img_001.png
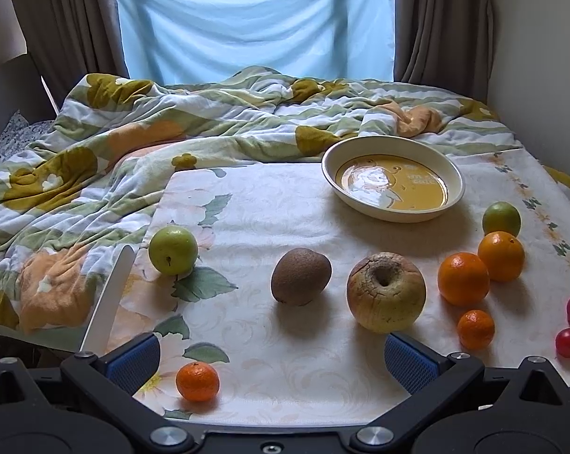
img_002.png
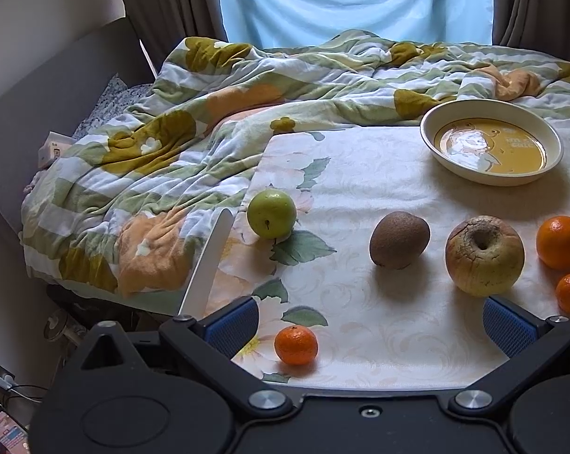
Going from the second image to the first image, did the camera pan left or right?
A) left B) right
B
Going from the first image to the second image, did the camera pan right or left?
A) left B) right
A
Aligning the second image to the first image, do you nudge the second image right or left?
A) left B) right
A
